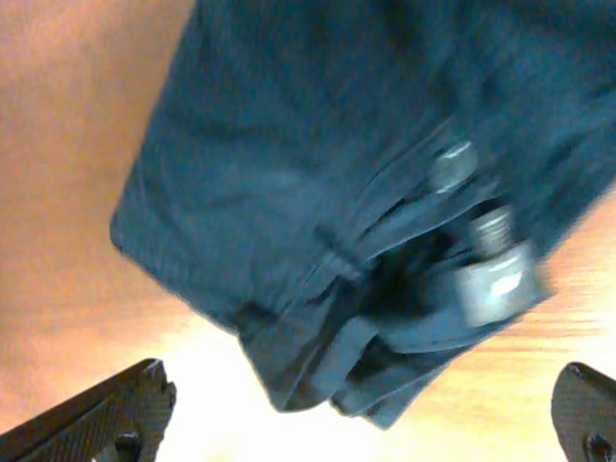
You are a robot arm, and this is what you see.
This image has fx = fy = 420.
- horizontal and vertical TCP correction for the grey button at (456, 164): Right: 2.0 in, up: 0.3 in
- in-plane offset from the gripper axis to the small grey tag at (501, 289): Right: 3.1 in, down: 2.3 in
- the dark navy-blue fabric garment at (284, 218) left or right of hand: Left
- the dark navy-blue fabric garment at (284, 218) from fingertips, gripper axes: Left: 2.2 in, down: 1.6 in, forward: 7.6 in
